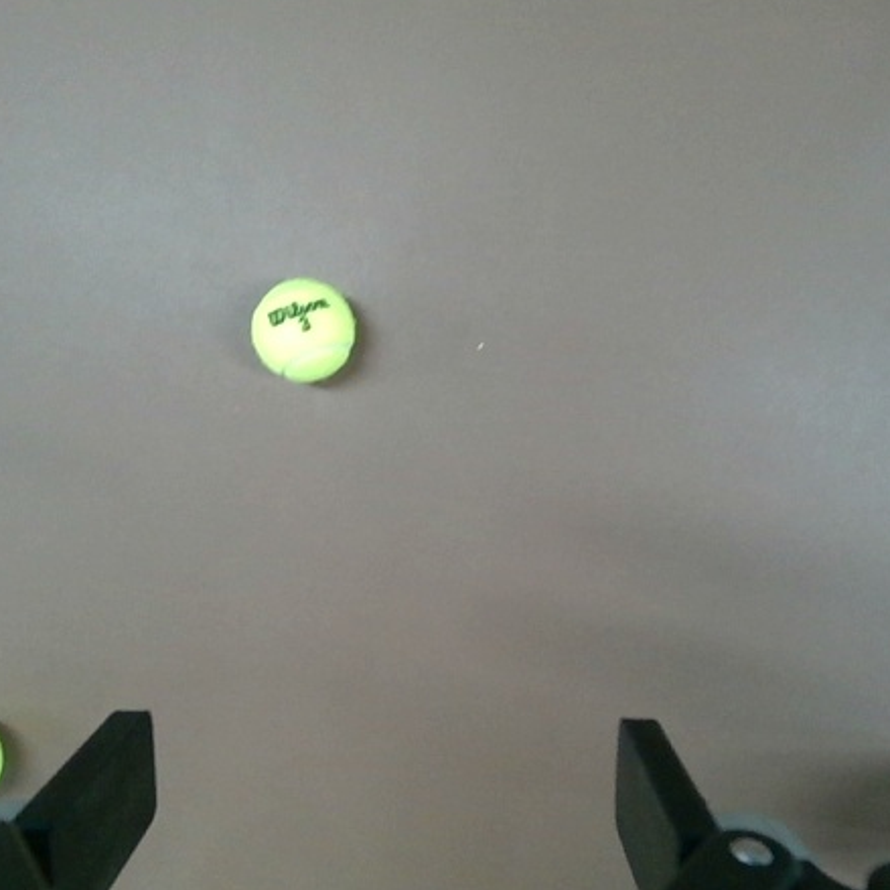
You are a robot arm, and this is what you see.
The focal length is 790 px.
Side to side, the width of the tennis ball near (305, 325) is about 0.067 metres.
Relative to the camera, the tennis ball near (305, 325) sits at a depth of 0.506 metres.
